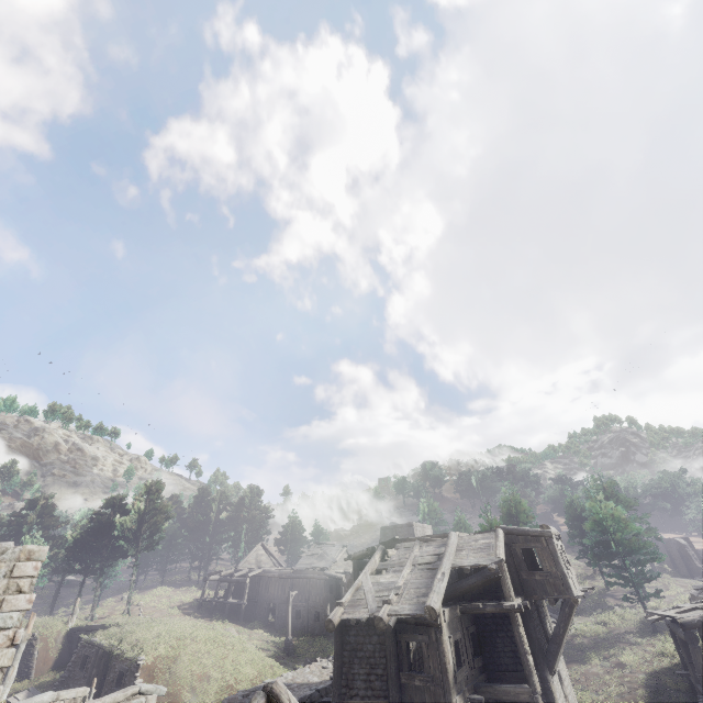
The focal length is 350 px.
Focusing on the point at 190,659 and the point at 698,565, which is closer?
the point at 190,659

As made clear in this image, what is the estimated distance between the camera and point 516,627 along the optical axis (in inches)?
581

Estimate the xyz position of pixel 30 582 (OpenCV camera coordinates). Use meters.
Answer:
(-9.86, 7.10, 10.79)

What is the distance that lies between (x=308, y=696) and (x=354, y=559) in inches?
292

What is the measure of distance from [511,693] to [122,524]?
1640 inches

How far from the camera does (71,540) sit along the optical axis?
127 ft

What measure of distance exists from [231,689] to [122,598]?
35.3 meters

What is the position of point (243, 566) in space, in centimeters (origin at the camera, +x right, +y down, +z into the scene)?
(-1459, 2896, 4741)

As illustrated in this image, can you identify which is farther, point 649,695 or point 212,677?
point 212,677

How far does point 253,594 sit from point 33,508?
31515mm

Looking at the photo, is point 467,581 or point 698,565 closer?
point 467,581

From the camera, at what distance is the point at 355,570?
21734 mm

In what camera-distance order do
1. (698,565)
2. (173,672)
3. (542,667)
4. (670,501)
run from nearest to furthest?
1. (542,667)
2. (173,672)
3. (698,565)
4. (670,501)

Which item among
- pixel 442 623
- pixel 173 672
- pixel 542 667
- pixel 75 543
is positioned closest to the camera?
pixel 442 623

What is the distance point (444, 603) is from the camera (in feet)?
54.3

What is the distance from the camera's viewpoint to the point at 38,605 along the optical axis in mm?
56688

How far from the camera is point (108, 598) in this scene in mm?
52531

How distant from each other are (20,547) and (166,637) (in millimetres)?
18125

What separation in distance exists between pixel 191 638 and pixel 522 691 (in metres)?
21.4

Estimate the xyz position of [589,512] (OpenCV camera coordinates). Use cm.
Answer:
(2660, 1800, 3931)

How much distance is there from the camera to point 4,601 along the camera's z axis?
10172 mm

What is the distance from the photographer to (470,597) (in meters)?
17.8

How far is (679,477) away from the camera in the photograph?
243 ft
